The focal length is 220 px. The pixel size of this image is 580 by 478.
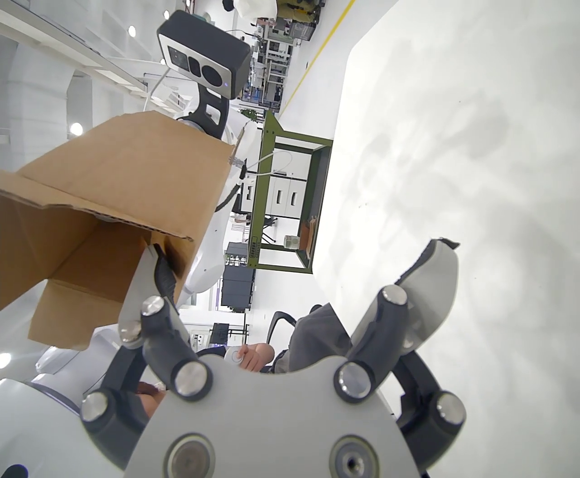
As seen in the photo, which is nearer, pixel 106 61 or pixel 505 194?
pixel 505 194

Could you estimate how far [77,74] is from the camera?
3.637m

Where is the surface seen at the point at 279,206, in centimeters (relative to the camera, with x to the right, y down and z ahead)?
(-5.2, -19.7, 185.0)

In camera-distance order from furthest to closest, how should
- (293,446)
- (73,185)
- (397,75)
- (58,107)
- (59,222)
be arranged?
(58,107)
(397,75)
(59,222)
(73,185)
(293,446)

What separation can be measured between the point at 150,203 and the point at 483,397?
297 mm

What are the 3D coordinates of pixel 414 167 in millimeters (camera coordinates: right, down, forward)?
(173, -84, 280)

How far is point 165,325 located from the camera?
0.230 ft

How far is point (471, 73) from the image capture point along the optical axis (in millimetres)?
203

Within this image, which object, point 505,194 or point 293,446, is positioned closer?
point 293,446

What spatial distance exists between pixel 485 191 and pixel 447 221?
0.159ft

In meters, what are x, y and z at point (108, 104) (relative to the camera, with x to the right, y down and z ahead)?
(-3.716, -2.641, 4.250)

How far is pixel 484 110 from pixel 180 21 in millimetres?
276

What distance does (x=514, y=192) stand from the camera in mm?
163

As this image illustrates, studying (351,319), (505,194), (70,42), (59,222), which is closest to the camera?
(59,222)

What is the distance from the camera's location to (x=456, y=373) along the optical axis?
0.649 ft

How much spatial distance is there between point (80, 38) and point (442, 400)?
5823mm

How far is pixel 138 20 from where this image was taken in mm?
4082

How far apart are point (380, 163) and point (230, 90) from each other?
0.275 m

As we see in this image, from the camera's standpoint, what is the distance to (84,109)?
3856mm

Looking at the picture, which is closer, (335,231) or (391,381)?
(391,381)

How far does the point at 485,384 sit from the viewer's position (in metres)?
0.169

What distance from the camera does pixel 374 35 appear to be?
38.9 cm

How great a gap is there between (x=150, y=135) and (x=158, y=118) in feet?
0.077
